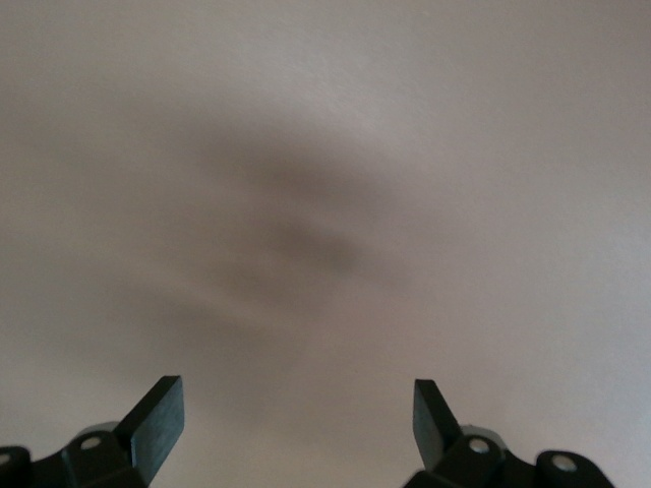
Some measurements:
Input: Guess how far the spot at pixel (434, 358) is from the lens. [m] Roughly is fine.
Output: 0.37 m.
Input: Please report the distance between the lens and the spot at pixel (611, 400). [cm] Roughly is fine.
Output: 40 cm.
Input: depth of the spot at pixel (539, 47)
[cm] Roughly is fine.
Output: 29 cm.
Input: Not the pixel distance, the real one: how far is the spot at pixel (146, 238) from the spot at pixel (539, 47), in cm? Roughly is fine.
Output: 34 cm.
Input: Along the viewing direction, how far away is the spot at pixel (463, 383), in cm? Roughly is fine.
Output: 38 cm.
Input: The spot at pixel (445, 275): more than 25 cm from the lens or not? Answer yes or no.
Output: Yes.
